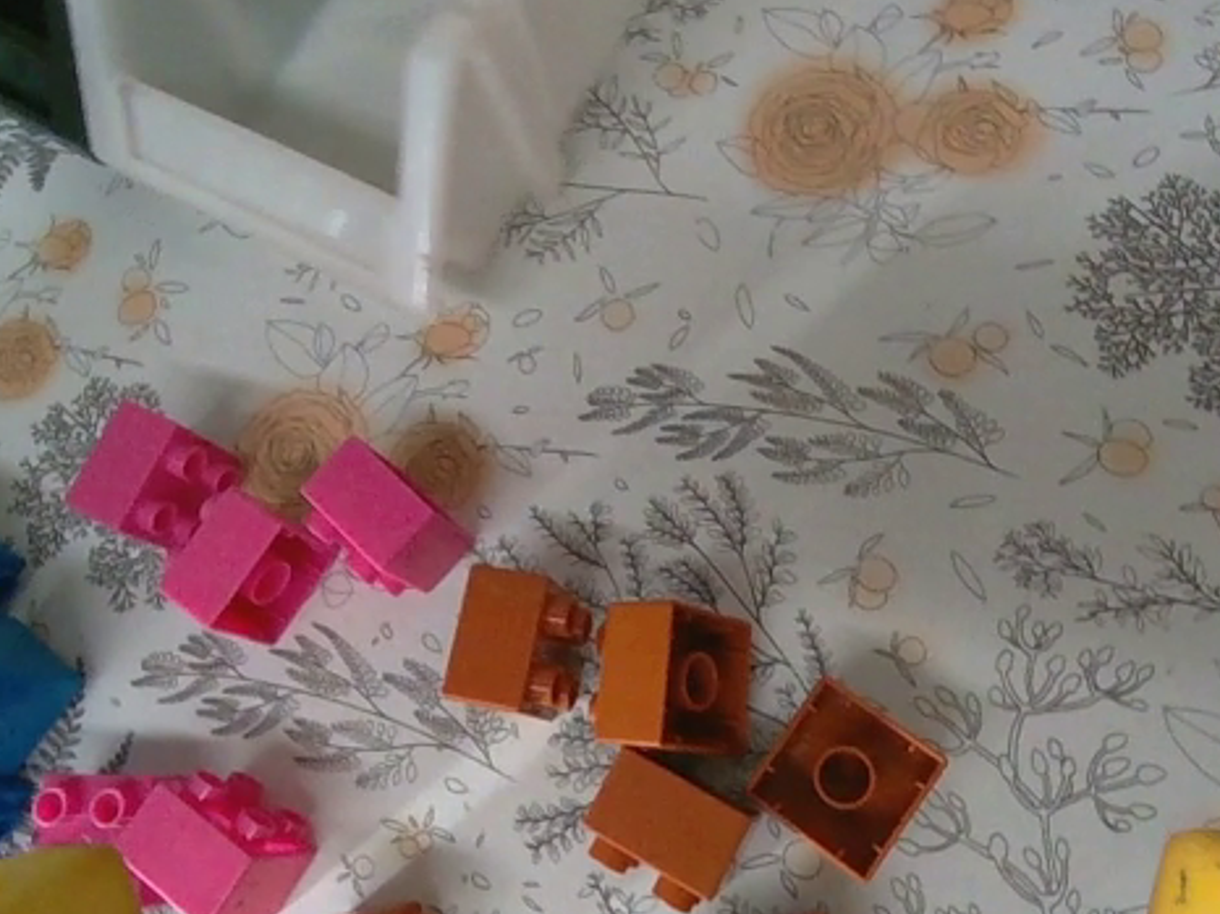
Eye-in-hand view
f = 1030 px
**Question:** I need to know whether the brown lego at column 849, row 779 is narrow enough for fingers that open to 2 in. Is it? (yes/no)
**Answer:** yes

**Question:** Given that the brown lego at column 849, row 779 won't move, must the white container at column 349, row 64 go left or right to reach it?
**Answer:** right

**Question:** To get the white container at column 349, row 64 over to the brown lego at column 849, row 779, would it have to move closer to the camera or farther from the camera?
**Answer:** closer

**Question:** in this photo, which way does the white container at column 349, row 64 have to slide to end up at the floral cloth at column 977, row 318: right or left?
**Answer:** right

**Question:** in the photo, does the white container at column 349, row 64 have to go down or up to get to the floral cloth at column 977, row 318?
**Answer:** down

